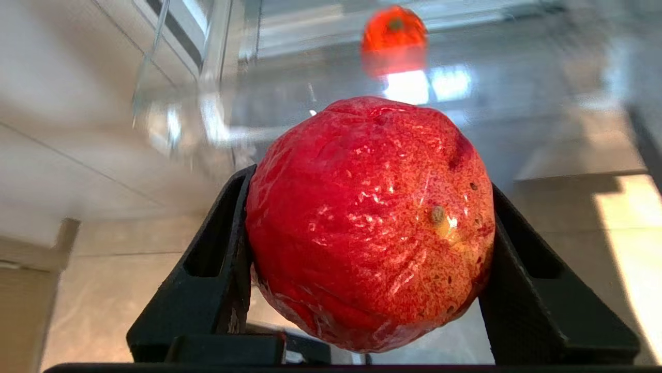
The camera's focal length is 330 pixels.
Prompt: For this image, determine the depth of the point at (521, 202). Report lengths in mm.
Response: Approximately 1132 mm

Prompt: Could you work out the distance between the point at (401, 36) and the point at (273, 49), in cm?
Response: Approximately 22.3 cm

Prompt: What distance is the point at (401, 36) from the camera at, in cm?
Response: Approximately 39.9 cm

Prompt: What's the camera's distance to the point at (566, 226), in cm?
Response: Approximately 108.2 cm

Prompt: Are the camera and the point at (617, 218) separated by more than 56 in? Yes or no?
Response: No

